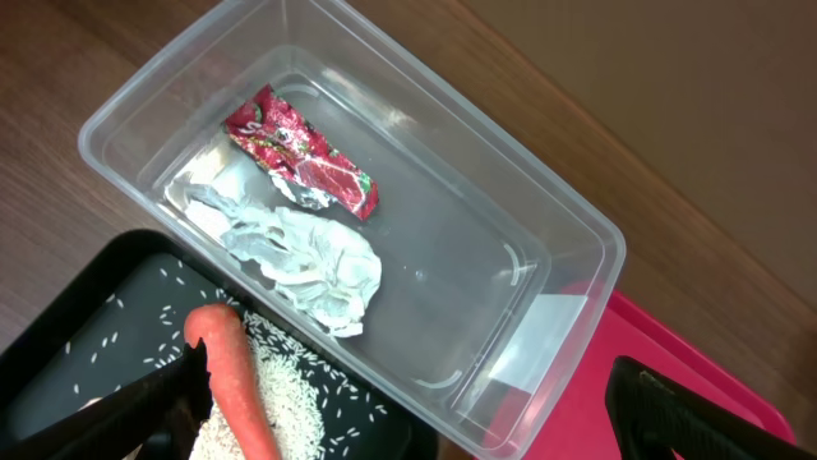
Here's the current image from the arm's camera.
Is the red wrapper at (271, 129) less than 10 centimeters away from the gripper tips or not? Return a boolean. False
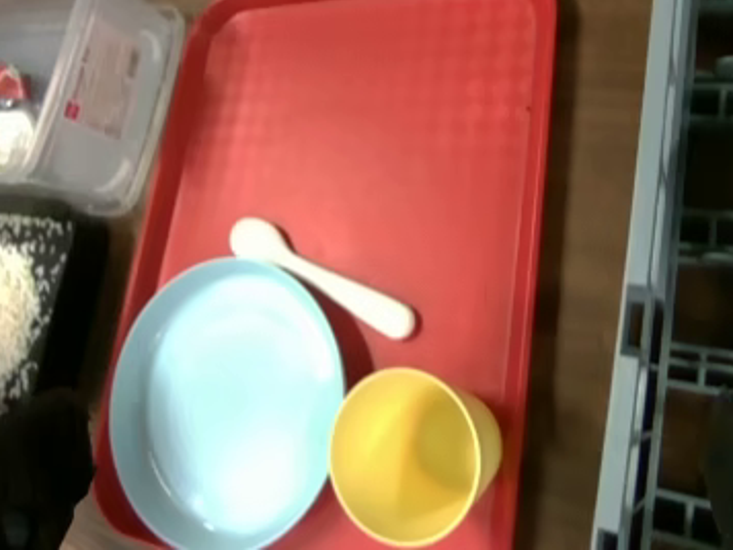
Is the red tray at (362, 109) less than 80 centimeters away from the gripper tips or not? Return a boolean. True
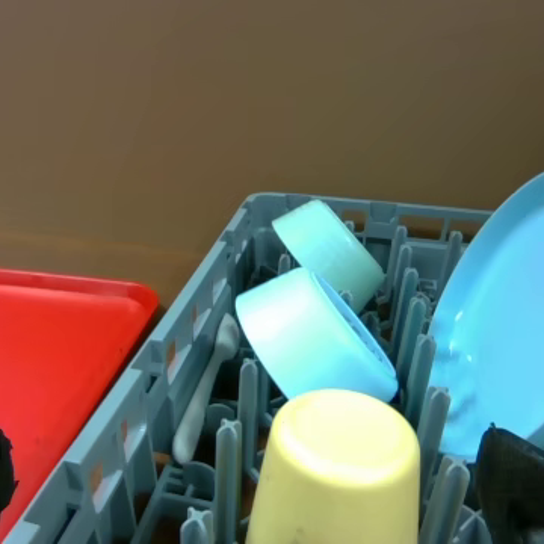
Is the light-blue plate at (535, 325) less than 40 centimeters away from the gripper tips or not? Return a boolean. True
